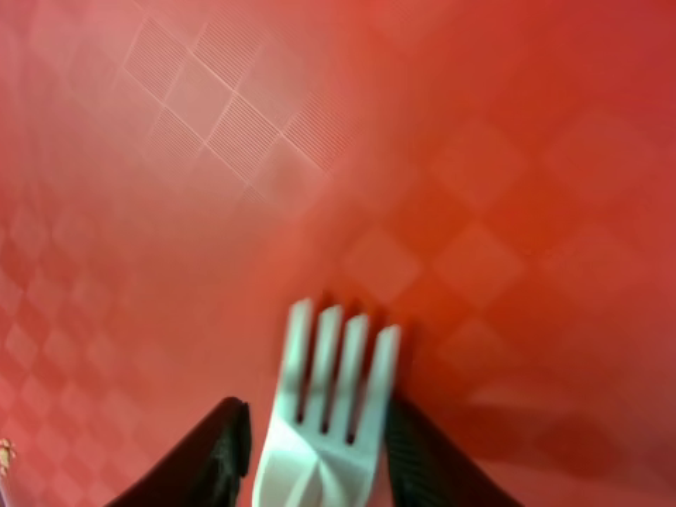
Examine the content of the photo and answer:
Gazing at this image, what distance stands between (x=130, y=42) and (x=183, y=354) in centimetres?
7.3

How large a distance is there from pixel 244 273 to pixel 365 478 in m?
0.052

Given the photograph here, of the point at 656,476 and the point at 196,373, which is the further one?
the point at 196,373

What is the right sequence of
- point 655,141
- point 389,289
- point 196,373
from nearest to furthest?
1. point 655,141
2. point 389,289
3. point 196,373

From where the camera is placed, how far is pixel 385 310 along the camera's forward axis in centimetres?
9.3

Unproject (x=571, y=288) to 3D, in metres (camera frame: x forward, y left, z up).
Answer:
(0.080, -0.040, -0.006)

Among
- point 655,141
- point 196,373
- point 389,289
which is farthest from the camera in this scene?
point 196,373

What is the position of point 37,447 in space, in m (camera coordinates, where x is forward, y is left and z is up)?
(0.149, 0.102, -0.065)

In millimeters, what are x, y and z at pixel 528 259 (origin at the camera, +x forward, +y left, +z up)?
(81, -33, -1)

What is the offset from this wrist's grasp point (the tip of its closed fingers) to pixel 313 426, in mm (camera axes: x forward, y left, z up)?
(5, 1, -3)

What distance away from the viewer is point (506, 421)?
3.58 inches

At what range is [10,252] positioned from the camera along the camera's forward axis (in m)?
0.125

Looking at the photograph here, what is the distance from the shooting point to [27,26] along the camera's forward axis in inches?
3.98

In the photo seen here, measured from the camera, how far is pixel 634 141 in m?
0.071

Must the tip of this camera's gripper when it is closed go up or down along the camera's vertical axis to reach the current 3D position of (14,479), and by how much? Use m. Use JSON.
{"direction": "down", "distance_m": 0.048}

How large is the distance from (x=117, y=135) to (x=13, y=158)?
0.037m

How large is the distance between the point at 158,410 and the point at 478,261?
0.094 metres

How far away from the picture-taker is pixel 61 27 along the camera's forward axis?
0.098 meters

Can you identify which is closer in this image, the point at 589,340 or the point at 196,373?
the point at 589,340

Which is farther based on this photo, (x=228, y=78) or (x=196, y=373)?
(x=196, y=373)

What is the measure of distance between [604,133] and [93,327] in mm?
126

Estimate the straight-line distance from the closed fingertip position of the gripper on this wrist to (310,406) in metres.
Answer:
0.005

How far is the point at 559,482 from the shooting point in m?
0.091

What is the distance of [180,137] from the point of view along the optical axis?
3.80 inches

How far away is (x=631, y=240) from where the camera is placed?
7.5cm

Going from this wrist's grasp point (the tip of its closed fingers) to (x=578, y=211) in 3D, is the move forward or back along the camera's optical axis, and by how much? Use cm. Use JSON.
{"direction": "back", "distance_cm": 1.8}
